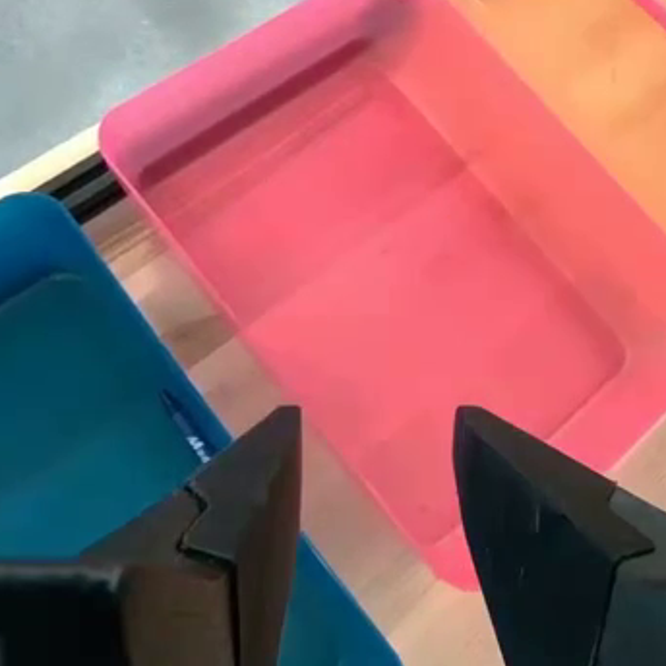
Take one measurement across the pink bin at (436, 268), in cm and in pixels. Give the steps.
True size ≈ 25.8 cm
Edges: (233, 43), (607, 467)
Size in pixels = √((607 - 233)² + (467 - 43)²) = 565 px
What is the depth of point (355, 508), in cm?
30.6
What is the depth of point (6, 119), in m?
1.246
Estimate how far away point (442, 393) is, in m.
0.327
